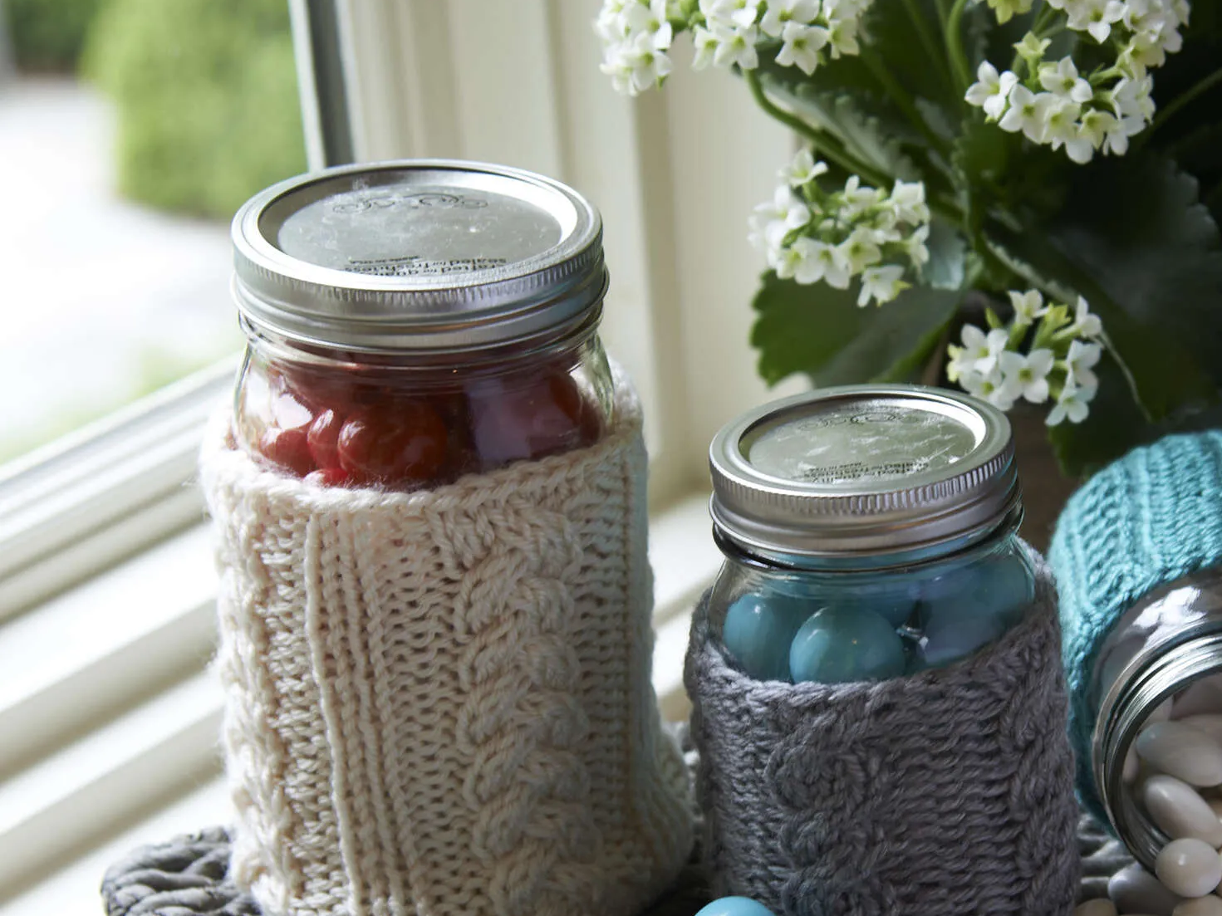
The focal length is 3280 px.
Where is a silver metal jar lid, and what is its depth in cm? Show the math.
Position in the image: (417, 257)
Opposite edges: (234, 260), (603, 253)
Span in pixels = √((603 − 234)² + (260 − 253)²) = 369 px
True span ≈ 8.6 cm
Depth = focal length × true span ÷ span in pixels = 3280 × 8.6 ÷ 369 = 76.4 cm
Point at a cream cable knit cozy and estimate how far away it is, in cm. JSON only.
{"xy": [447, 703], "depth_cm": 77.6}
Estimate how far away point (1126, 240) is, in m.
0.913
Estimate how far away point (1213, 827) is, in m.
0.811
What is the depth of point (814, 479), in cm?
75.5
